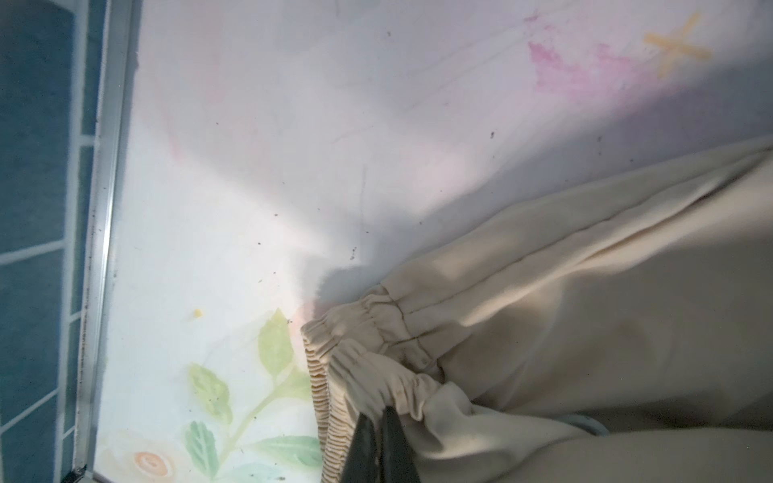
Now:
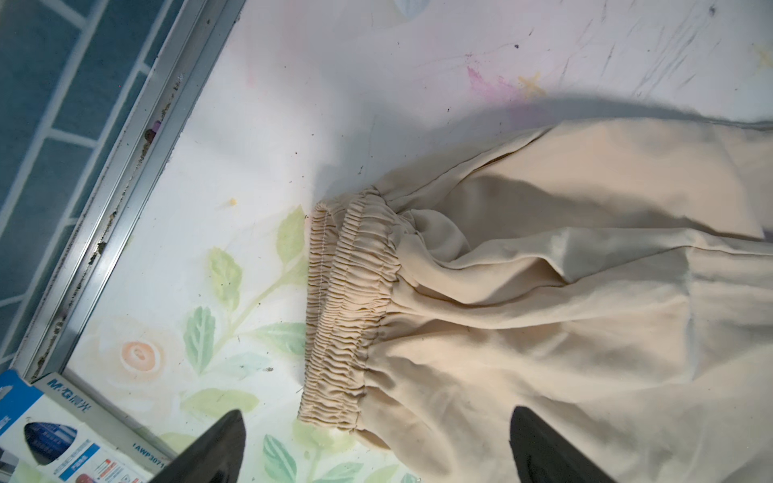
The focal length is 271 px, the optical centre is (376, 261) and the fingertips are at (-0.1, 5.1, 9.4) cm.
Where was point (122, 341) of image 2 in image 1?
[132, 451]
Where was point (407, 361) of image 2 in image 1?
out of view
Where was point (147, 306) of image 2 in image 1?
[144, 421]
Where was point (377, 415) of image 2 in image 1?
out of view
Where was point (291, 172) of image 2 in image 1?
[258, 269]
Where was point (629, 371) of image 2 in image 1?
out of view
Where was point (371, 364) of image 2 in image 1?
out of view
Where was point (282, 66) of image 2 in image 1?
[213, 123]
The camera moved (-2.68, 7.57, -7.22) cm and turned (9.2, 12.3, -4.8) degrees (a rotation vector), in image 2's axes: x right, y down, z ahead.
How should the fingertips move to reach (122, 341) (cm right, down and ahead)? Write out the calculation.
In image 1: (132, 451)
Lens distortion: small
With the camera's turn undone = (132, 451) rotated by (-9.2, -12.3, 4.8) degrees = (-91, 568)
Disparity in y = 568 − 341 = 227 px
Pixels from centre = 568 − 261 = 307 px
Depth = (focal length × move down − pixels from centre × move ahead) / disparity = (271 × 7.57 − 307 × (-7.22)) / 227 = (2051.47 − (-2216.54)) / 227 = 4268.01 / 227 = 18.8 cm
Right of the camera ≈ -17.7 cm
Down from the camera ≈ 5.1 cm
From the fingertips = (right, down, depth) − fingertips = (-17.7, 5.1, 18.8) − (-0.1, 5.1, 9.4) = (-17.6, 0.0, 9.4) cm
Between the fingers? no
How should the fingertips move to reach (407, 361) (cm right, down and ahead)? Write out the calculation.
In image 1: out of view, so can't triangulate
Depth by eye ≈ 17.9 cm
Right of the camera ≈ 2.0 cm
Down from the camera ≈ 6.1 cm
From the fingertips = (right, down, depth) − fingertips = (2.0, 6.1, 17.9) − (-0.1, 5.1, 9.4) = (2.1, 1.0, 8.5) cm
Between the fingers? no
